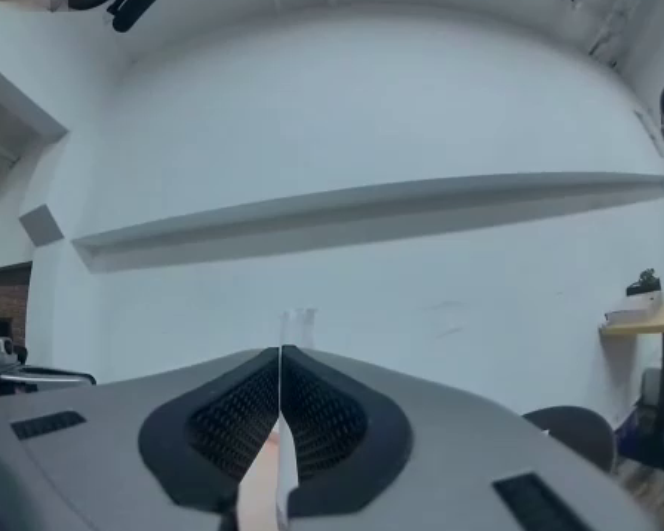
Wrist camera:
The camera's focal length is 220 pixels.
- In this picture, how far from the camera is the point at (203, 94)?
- Roughly 82.2 cm
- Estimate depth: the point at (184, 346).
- Roughly 75.3 cm
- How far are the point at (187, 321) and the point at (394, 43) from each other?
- Roughly 177.0 cm
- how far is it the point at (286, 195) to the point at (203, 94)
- Roughly 80.9 cm
